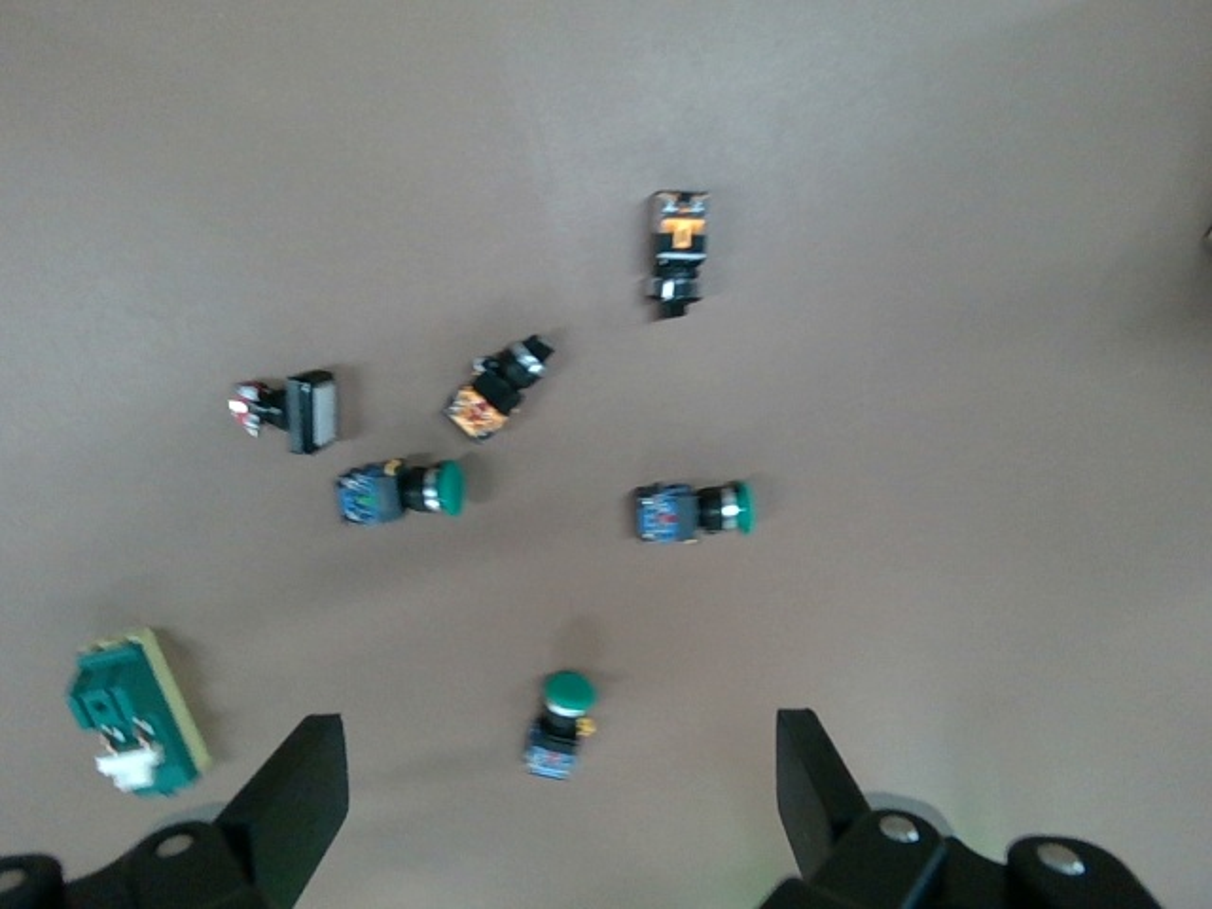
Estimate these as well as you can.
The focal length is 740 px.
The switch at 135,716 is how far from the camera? 50.2 centimeters.
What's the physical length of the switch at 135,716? 12.2 centimeters.
